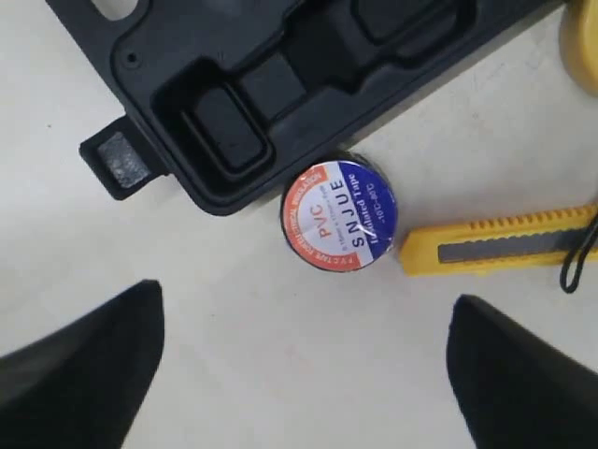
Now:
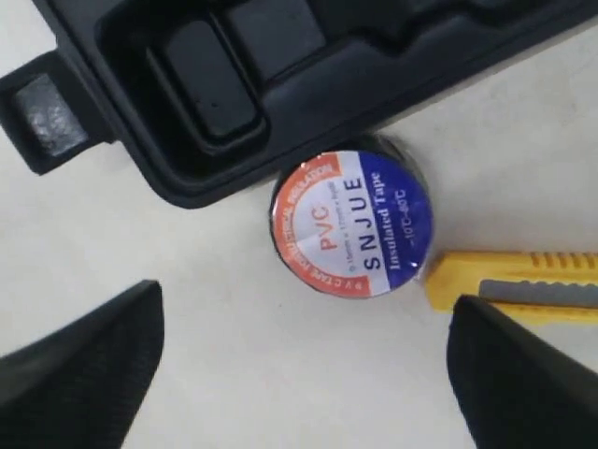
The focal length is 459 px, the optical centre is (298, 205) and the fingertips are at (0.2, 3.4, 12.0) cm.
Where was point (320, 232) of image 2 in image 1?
[318, 224]
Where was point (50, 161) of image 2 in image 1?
[126, 191]
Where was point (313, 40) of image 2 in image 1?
[297, 90]
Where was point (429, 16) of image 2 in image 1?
[370, 67]
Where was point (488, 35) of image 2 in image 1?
[407, 74]
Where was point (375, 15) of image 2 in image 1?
[336, 70]
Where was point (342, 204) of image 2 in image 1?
[331, 201]
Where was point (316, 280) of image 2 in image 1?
[319, 261]
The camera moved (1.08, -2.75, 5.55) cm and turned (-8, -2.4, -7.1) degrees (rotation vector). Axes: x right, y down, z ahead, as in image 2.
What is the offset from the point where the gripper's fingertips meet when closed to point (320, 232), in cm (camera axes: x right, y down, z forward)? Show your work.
In image 1: (318, 224)
Lens distortion: small
Without the rotation = (318, 224) rotated by (8, 2.4, 7.1) degrees = (339, 163)
Parallax in y = 163 − 232 = -69 px
Pixels from centre = 163 − 205 = -42 px
Depth = (focal length × move down − pixels from centre × move ahead) ÷ parallax = (459 × (-2.75) − (-42) × 5.55) ÷ (-69) = (-1262.25 − (-233.1)) ÷ (-69) = -1029.15 ÷ (-69) = 14.9 cm
Right of the camera = (x − centre x) × depth ÷ focal length = (320 − 298) × 14.9 ÷ 459 = 0.7 cm
Down from the camera = (y − centre y) × depth ÷ focal length = (232 − 205) × 14.9 ÷ 459 = 0.9 cm
Offset = (right, down, depth) − fingertips = (0.7, 0.9, 14.9) − (0.2, 3.4, 12.0) = (0.5, -2.5, 2.9) cm
Between the fingers? no
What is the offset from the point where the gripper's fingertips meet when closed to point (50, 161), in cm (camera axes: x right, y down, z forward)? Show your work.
In image 1: (126, 191)
Lens distortion: small
Without the rotation = (126, 191) rotated by (8, 2.4, 7.1) degrees = (152, 107)
Parallax in x = 152 − 50 = 102 px
Pixels from centre = 152 − 298 = -146 px
Depth = (focal length × move right − pixels from centre × move ahead) ÷ parallax = (459 × 1.08 − (-146) × 5.55) ÷ 102 = (495.72 − (-810.3)) ÷ 102 = 1306.02 ÷ 102 = 12.8 cm
Right of the camera = (x − centre x) × depth ÷ focal length = (50 − 298) × 12.8 ÷ 459 = -6.9 cm
Down from the camera = (y − centre y) × depth ÷ focal length = (161 − 205) × 12.8 ÷ 459 = -1.2 cm
Offset = (right, down, depth) − fingertips = (-6.9, -1.2, 12.8) − (0.2, 3.4, 12.0) = (-7.1, -4.6, 0.8) cm
Between the fingers? no
